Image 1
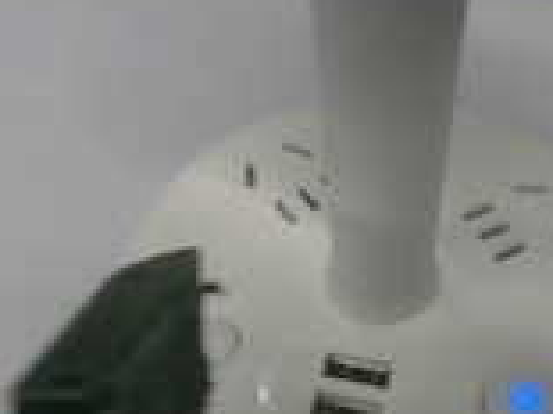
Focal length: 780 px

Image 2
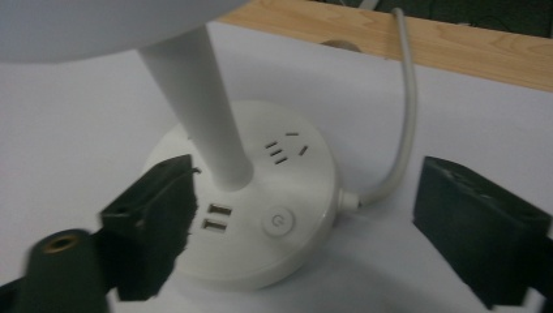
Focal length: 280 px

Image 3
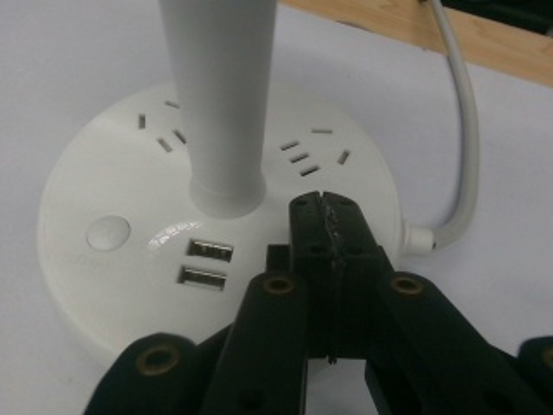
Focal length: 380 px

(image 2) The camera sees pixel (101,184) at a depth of 20.3 cm.
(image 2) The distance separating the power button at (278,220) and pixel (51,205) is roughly 16.9 cm.
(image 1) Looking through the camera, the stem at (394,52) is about 10.8 cm away.
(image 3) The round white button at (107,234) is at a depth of 11.1 cm.
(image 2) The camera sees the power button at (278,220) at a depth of 14.3 cm.
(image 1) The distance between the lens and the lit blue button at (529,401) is 14.0 cm.
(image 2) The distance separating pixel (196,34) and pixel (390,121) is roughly 16.3 cm.
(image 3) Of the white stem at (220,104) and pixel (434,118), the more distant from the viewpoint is pixel (434,118).
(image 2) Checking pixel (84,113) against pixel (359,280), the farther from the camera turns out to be pixel (84,113).
